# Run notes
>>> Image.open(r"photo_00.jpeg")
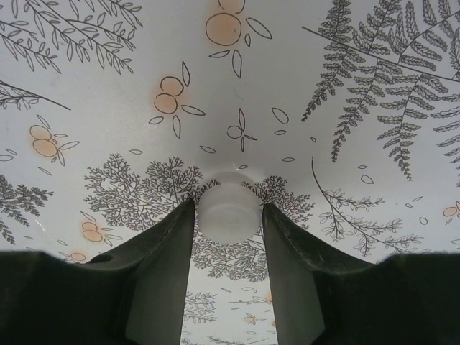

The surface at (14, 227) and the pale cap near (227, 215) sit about 12.3 cm from each other.
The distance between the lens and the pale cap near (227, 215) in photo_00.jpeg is 13.5 cm.
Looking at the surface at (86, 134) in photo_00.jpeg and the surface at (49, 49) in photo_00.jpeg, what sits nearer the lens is the surface at (49, 49) in photo_00.jpeg.
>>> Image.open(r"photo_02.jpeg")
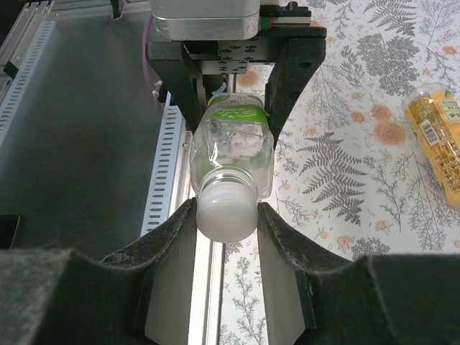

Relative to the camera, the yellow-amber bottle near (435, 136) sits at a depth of 38.2 cm.
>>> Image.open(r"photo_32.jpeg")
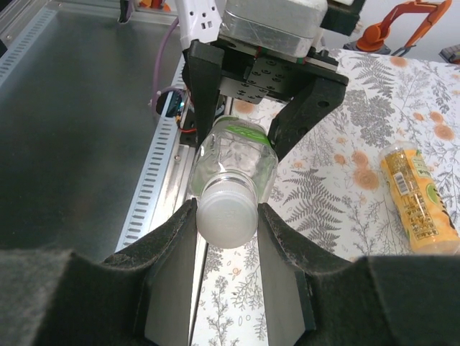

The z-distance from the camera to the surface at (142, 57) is 63.5 cm.
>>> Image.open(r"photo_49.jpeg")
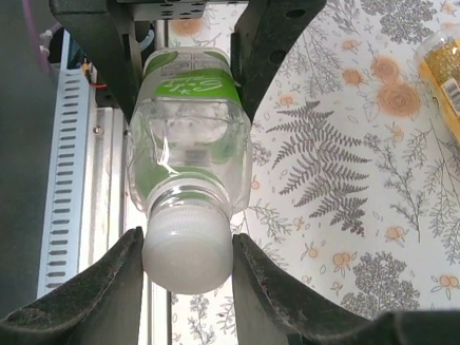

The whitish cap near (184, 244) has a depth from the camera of 13.3 cm.
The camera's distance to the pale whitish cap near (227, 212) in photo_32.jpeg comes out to 13.7 cm.
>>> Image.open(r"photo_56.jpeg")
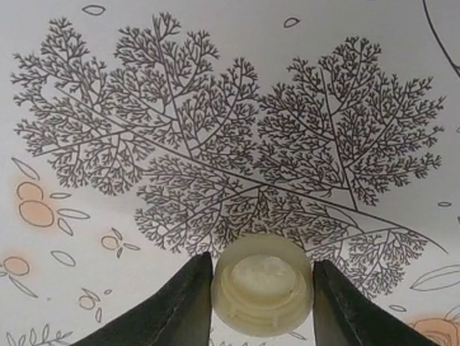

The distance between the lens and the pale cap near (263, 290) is 14.4 cm.
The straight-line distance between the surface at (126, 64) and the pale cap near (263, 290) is 7.4 cm.
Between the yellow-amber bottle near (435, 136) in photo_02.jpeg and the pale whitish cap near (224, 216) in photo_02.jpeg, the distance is 37.9 cm.
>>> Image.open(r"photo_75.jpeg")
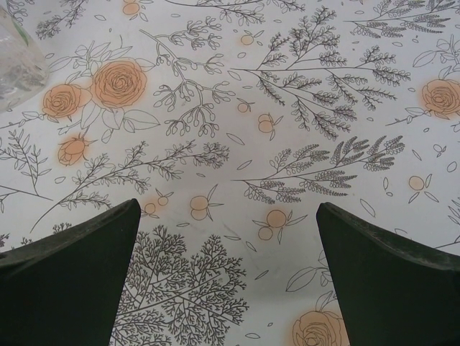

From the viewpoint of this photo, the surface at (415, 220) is 16.8 cm away.
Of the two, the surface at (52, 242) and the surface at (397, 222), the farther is the surface at (397, 222).
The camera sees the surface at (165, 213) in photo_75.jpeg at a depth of 17.3 cm.
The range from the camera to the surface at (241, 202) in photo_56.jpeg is 15.3 cm.
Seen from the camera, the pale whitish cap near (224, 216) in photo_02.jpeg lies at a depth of 13.7 cm.
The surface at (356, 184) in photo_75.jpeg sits 17.5 cm from the camera.
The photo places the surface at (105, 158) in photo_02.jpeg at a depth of 50.9 cm.
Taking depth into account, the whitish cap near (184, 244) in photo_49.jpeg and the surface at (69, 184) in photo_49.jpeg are 34.4 cm apart.
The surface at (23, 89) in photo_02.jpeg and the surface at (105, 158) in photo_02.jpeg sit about 30.7 cm from each other.
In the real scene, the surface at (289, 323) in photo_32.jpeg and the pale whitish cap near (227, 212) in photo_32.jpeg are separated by 7.3 cm, point to point.
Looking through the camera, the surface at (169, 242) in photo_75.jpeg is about 16.8 cm away.
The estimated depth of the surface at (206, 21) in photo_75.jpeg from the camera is 21.2 cm.
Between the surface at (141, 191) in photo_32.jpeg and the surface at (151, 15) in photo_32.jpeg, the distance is 49.8 cm.
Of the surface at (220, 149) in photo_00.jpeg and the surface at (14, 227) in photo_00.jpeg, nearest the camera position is the surface at (220, 149) in photo_00.jpeg.
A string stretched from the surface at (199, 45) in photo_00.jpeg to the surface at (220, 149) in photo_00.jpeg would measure 4.6 cm.
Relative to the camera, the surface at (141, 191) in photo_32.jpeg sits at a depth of 46.3 cm.
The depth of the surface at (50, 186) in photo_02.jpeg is 49.9 cm.
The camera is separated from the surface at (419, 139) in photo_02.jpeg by 40.7 cm.
